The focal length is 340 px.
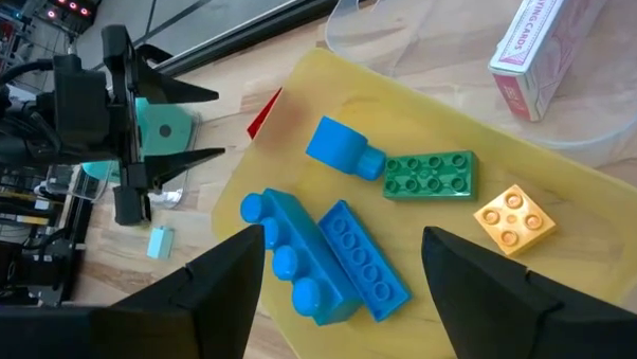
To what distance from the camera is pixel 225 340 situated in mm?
73

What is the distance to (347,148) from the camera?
257mm

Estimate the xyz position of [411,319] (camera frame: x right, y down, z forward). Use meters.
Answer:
(0.068, 0.102, 0.251)

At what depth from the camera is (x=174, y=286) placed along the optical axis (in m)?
0.065

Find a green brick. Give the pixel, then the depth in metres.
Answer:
[429, 174], 0.248 metres

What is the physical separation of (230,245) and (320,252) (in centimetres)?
19.7

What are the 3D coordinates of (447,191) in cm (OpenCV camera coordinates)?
(8.9, 0.8, 23.8)

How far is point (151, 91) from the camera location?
0.326 meters

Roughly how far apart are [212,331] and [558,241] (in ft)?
0.724

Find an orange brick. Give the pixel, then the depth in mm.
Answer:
(515, 218), 208 mm

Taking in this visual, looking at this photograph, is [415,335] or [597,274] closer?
[597,274]

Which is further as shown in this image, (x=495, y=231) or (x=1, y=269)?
(x=1, y=269)

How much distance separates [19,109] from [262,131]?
0.196 meters

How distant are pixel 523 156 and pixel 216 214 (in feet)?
0.803

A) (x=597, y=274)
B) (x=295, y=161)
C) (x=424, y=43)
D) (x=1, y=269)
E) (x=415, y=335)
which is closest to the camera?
(x=597, y=274)

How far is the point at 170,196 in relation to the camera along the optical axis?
495mm

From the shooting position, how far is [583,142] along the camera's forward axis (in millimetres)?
214

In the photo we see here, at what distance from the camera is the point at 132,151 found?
30.9 centimetres

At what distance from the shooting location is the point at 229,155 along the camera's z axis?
0.436 metres
